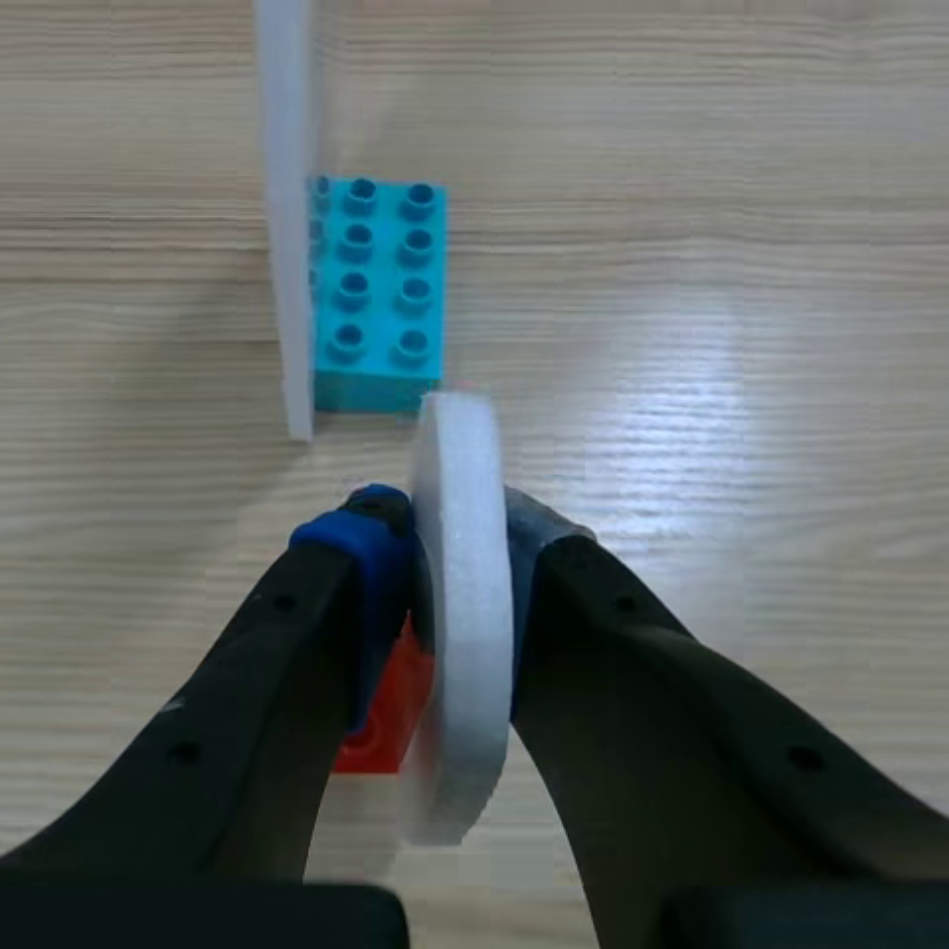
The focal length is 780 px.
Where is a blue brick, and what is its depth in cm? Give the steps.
Location: (378, 232)
Endpoints: (378, 182), (378, 412)
Span in pixels = 412 − 182 = 230 px
True span ≈ 6.3 cm
Depth = focal length × true span / span in pixels = 780 × 6.3 / 230 = 21.4 cm
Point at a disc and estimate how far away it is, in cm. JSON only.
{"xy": [453, 762], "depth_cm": 11.5}
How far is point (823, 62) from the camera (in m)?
0.26
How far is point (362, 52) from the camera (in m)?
0.26
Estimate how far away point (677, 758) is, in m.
0.09
